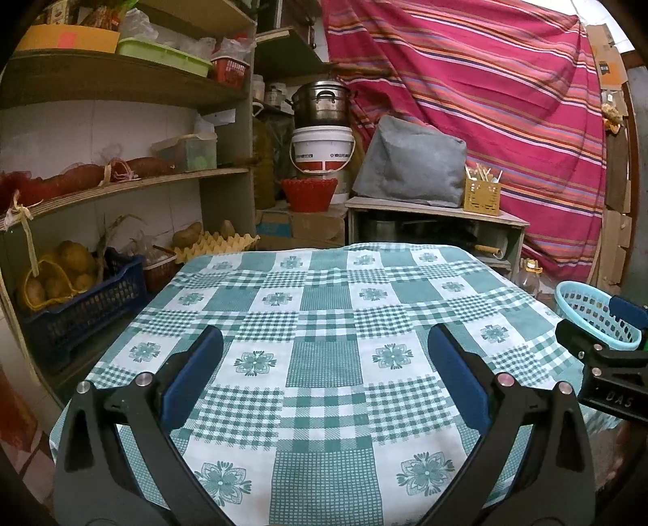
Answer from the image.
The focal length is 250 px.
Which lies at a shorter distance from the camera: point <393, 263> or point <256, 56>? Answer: point <393, 263>
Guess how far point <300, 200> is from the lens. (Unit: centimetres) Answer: 93.4 cm
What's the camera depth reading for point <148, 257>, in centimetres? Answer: 52.6 cm
